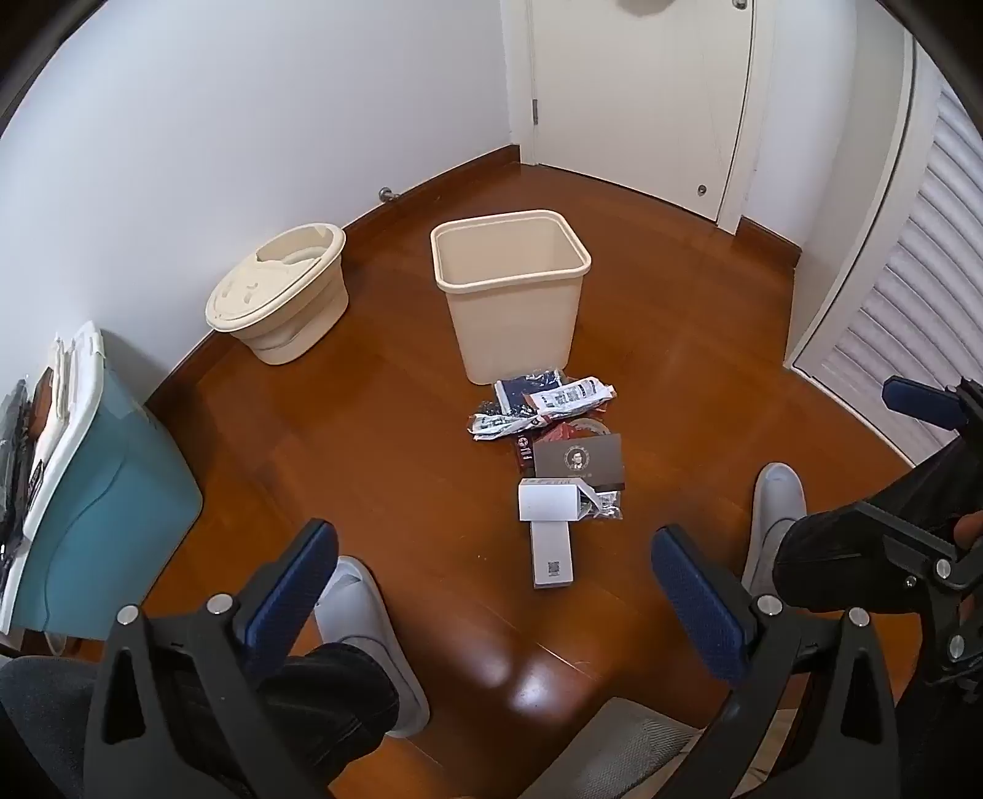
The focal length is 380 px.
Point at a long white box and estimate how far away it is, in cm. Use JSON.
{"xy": [552, 552], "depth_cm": 50.4}
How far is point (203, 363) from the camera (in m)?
0.83
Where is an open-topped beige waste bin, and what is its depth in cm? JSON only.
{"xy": [509, 295], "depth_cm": 54.3}
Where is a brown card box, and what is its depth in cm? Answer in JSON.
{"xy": [577, 459], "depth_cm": 56.3}
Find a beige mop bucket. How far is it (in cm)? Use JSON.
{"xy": [276, 295], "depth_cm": 66.2}
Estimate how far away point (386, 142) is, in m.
0.94
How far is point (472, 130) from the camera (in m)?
1.15
